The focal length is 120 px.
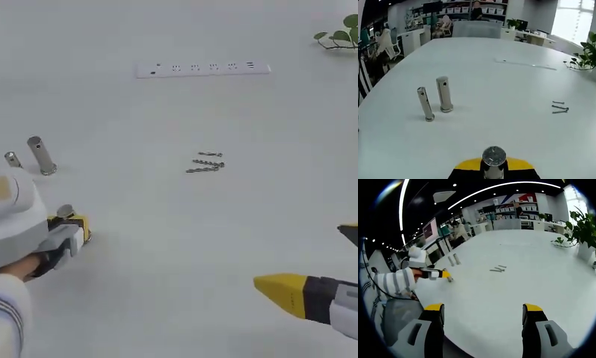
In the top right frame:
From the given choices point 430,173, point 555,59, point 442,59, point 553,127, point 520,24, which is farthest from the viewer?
point 520,24

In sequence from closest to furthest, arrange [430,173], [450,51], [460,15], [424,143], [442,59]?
[430,173]
[424,143]
[442,59]
[450,51]
[460,15]

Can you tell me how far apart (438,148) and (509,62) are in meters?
0.395

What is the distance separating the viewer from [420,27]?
11.904 ft

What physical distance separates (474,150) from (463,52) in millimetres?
462

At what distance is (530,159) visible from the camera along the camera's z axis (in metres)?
0.133

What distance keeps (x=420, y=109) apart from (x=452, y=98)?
7.2 cm

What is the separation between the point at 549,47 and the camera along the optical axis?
8.558ft

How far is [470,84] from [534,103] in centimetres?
16.2

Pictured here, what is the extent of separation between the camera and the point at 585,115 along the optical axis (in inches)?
8.15

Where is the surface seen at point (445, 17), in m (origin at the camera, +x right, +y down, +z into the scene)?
(-1.444, -3.177, 4.272)

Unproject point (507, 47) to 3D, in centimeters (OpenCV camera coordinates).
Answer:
(17.8, -26.1, 66.8)

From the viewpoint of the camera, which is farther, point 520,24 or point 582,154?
point 520,24

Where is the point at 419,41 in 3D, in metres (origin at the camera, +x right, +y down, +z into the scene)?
(-1.746, -1.499, 3.008)

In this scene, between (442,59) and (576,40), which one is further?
(576,40)

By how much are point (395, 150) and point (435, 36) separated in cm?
465.5

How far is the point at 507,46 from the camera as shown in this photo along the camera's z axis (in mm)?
709

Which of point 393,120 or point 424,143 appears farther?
point 393,120

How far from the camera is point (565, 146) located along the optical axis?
0.470 ft

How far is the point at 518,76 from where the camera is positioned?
34.6 centimetres

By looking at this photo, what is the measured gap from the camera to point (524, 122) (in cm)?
19.4

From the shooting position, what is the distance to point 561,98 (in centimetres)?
26.5

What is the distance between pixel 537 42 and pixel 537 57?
2.954m
